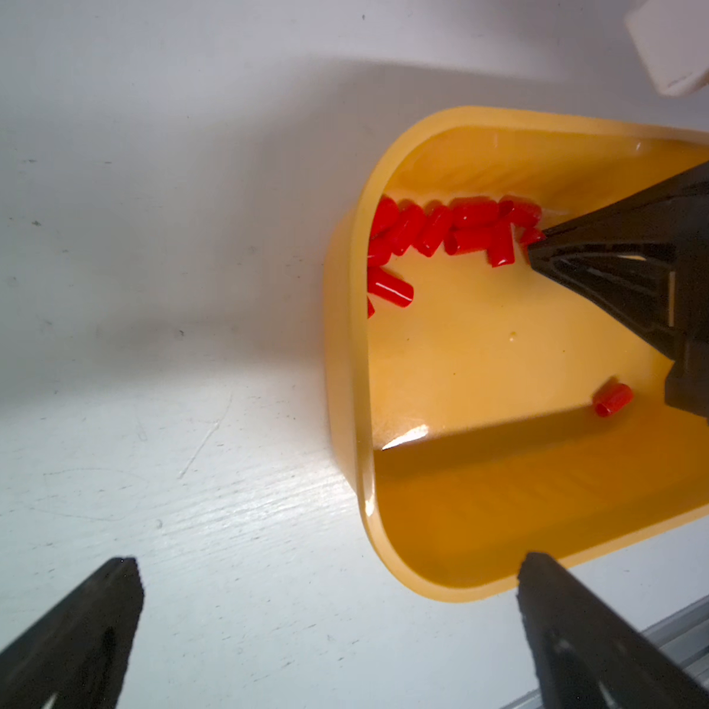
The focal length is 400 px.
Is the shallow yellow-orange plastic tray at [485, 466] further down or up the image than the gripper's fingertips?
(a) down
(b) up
(b)
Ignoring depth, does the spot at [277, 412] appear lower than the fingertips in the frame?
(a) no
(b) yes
(a)
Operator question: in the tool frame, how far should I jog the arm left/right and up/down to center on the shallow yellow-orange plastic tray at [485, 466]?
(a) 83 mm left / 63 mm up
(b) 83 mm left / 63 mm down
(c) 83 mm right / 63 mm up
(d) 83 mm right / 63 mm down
(d)
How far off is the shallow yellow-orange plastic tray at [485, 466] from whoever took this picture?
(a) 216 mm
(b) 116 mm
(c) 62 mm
(a)
